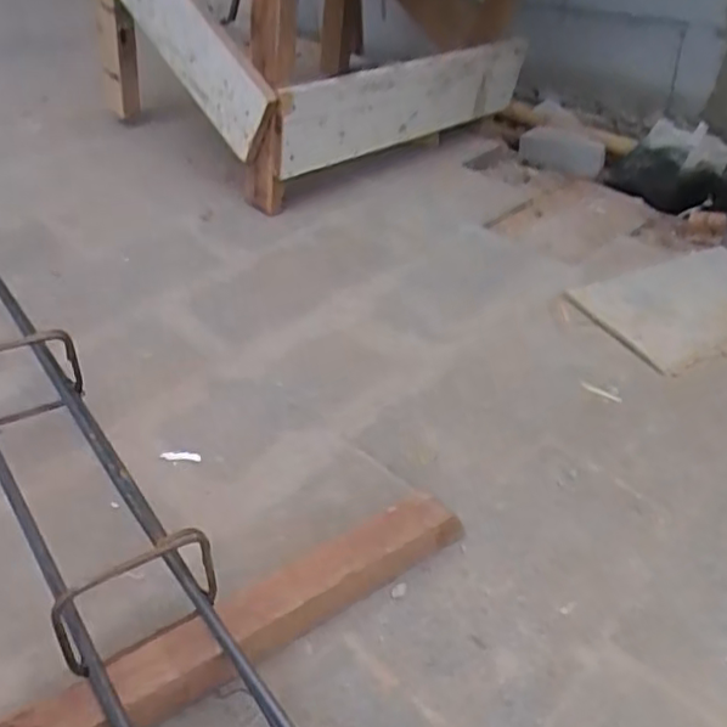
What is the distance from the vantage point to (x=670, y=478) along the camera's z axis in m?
0.70

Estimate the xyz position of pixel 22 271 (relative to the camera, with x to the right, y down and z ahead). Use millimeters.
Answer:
(-434, -117, 930)

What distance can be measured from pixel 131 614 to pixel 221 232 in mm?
582

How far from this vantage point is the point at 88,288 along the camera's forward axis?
0.91 meters

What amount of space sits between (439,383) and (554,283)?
0.27 metres

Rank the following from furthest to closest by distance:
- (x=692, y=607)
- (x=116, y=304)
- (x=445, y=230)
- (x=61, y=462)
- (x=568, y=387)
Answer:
(x=445, y=230)
(x=116, y=304)
(x=568, y=387)
(x=61, y=462)
(x=692, y=607)

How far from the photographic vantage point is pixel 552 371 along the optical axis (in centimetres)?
80.8

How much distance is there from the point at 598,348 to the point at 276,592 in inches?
19.79

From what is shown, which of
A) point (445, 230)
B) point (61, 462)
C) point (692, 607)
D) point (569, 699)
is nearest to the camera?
point (569, 699)

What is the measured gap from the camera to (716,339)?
867 mm

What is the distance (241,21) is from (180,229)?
1390mm

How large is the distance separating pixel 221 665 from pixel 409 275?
1.874 feet

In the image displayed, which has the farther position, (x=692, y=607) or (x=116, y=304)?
(x=116, y=304)

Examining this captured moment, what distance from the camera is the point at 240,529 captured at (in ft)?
2.07

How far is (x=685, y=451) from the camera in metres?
0.73

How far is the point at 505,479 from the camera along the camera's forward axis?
2.249 ft

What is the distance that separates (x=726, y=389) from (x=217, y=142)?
0.76 meters

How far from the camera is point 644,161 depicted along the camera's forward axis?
1.55 m

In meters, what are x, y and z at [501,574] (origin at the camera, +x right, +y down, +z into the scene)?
(0.115, 0.176, 0.608)

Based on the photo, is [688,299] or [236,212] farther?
[236,212]

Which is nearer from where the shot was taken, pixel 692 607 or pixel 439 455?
pixel 692 607

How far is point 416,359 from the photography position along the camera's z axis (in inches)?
31.84

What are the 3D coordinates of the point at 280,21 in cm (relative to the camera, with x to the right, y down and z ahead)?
(-10.6, -43.4, 92.6)
